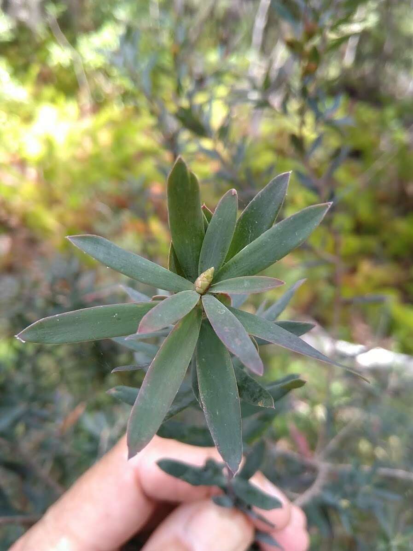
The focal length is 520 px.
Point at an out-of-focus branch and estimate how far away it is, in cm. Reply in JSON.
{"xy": [75, 59], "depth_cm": 269.4}
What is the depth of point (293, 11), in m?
0.53
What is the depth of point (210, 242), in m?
0.31
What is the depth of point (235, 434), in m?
0.29
